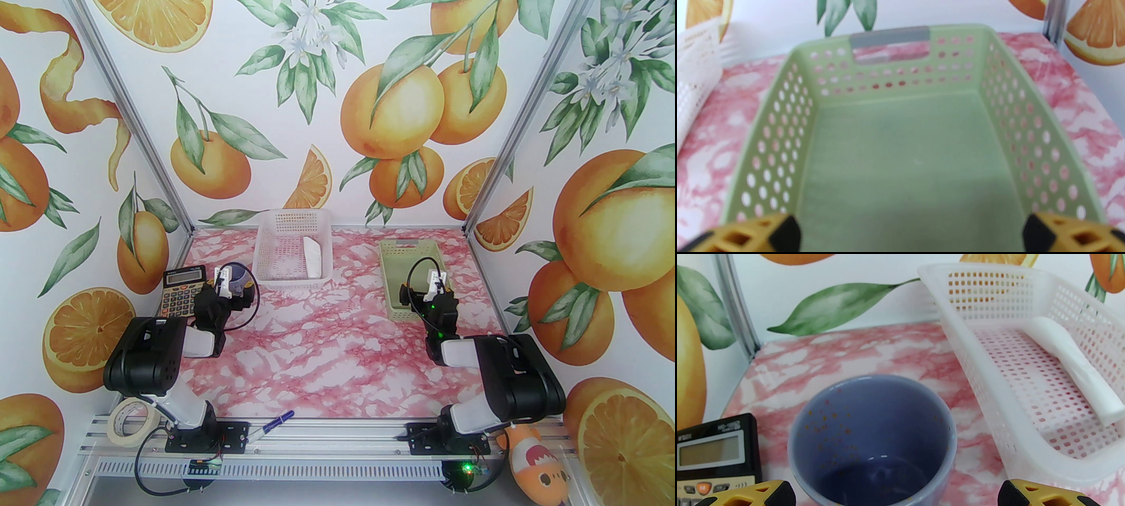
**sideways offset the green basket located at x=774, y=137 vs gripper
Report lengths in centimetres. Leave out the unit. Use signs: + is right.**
-11.2

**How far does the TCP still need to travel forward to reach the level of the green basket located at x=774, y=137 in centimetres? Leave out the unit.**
9.8

